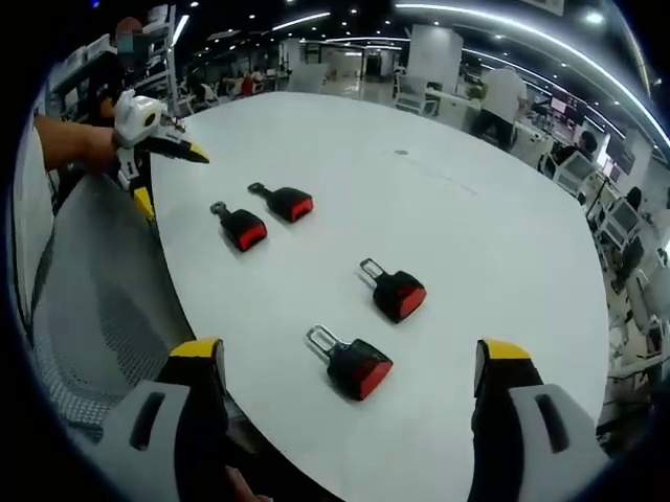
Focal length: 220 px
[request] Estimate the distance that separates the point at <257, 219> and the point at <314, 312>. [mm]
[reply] 178
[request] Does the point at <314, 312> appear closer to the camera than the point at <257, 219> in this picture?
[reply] Yes
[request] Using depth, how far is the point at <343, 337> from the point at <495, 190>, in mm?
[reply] 673
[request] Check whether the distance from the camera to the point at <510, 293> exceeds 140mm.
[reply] Yes
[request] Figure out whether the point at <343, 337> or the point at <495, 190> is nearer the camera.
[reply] point at <343, 337>
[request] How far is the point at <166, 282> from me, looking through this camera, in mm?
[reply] 270
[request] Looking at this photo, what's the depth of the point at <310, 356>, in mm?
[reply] 221
